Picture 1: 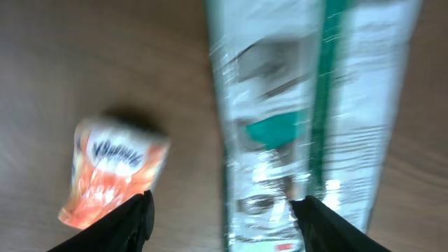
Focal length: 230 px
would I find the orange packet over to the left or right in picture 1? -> left
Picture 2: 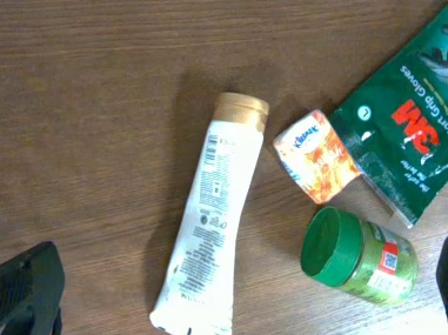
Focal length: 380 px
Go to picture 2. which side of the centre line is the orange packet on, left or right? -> right
